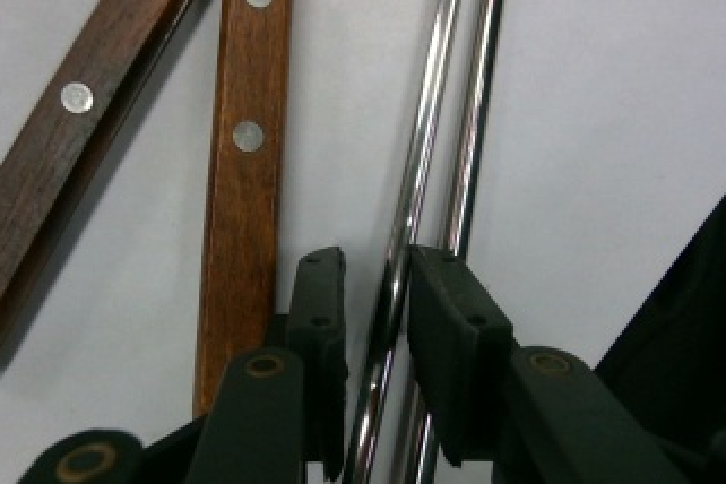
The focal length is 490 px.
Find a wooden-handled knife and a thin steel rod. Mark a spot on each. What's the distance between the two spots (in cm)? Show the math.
Wooden-handled knife: pixel (238, 272), depth ≈ 10.0 cm
Thin steel rod: pixel (385, 324), depth ≈ 9.6 cm
Gap across the image ≈ 3.1 cm
Depth gap = 10.0 − 9.6 = 0.4 cm
Total distance = √(gap across the image² + depth gap²) = √(3.1² + 0.4²) = 3.1 cm
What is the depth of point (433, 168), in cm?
10.7
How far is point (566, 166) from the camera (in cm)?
11.5
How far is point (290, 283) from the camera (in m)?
0.107
